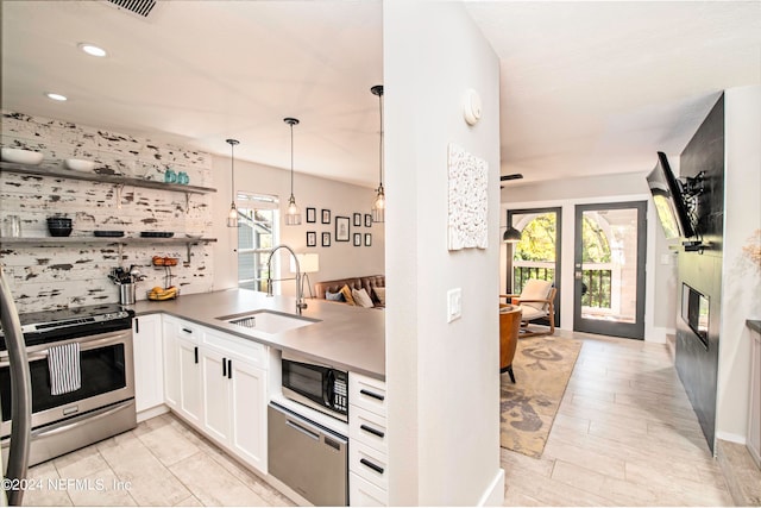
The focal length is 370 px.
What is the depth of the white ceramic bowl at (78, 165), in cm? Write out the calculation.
Opposite edges: (64, 163), (95, 166)
Real size ≈ 25.1 cm
Size in the image = sqrt((95 - 64)^2 + (166 - 163)^2) = 31 px
Distance = focal length * real size / size in the image = 370 * 25.1 / 31 = 299.6 cm
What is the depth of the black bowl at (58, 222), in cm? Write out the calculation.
Opposite edges: (46, 220), (72, 222)
Real size ≈ 20.5 cm
Size in the image = sqrt((72 - 46)^2 + (222 - 220)^2) = 26 px
Distance = focal length * real size / size in the image = 370 * 20.5 / 26 = 291.7 cm
